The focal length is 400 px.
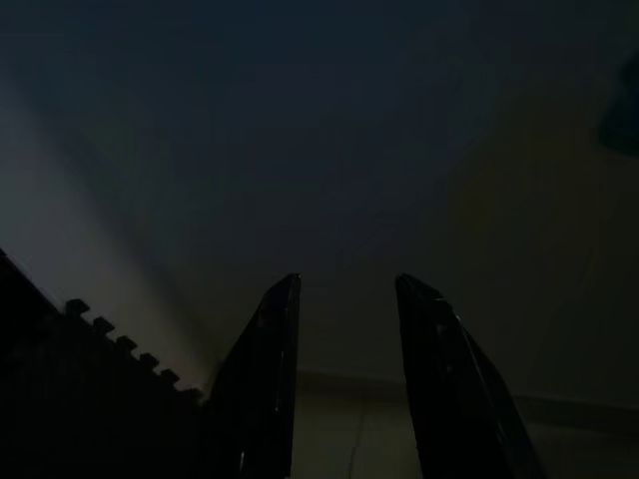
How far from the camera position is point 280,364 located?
0.07 m

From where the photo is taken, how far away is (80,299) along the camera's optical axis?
68.1 centimetres

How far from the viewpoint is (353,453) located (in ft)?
2.73

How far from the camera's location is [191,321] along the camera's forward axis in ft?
2.73

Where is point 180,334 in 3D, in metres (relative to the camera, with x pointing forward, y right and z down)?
(0.854, -0.306, 0.201)

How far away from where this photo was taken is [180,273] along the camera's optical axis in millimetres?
762

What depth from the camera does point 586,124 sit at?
0.43 m

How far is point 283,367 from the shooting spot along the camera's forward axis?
0.07 m

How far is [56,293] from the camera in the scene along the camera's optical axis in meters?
0.63

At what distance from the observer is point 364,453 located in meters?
0.83

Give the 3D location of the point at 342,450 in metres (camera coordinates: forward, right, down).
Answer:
(0.840, 0.040, 0.441)
